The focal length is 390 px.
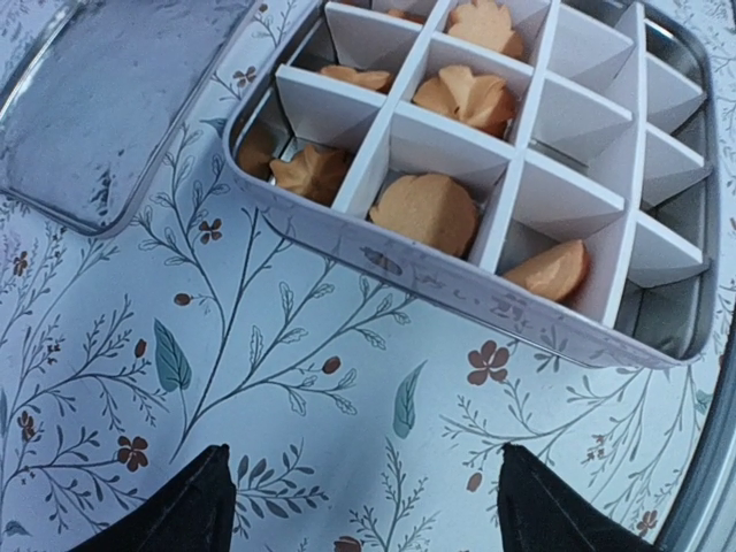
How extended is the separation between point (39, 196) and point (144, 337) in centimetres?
11.6

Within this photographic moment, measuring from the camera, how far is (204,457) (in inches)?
3.26

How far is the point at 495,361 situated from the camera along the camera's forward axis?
0.503ft

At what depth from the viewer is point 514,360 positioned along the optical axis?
0.503 ft

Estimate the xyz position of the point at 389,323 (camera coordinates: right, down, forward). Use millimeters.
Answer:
(10, 21, 157)

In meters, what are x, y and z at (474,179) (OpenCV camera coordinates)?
(0.041, -0.034, 0.140)

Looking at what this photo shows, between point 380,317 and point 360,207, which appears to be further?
point 380,317

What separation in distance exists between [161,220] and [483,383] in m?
0.161

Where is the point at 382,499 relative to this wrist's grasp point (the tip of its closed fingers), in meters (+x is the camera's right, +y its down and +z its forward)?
(0.007, 0.042, 0.048)

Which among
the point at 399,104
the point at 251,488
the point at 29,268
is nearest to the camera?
the point at 399,104

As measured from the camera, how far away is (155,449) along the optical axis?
14.5 centimetres

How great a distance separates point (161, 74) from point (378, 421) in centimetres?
21.3

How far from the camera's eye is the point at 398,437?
0.483ft

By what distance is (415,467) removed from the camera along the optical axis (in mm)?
144

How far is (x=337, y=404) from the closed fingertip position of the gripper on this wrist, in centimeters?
5.8

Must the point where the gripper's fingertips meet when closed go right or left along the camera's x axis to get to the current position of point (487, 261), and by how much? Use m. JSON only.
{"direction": "right", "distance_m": 0.035}

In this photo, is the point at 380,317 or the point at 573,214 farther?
the point at 380,317

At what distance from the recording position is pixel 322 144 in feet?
0.522

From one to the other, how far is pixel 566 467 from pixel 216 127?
230 millimetres

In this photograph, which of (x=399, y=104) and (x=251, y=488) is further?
(x=251, y=488)

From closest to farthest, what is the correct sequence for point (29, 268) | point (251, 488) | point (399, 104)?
point (399, 104)
point (251, 488)
point (29, 268)

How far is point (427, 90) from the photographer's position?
135mm

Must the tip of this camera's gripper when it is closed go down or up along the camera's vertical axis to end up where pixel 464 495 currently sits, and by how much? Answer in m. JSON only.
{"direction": "down", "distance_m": 0.041}

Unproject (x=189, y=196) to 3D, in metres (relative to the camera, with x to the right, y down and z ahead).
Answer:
(-0.083, -0.035, 0.170)

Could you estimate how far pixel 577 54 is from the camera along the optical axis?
15.0 cm

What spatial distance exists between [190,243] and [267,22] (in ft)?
0.451

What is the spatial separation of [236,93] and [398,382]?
16.1 cm
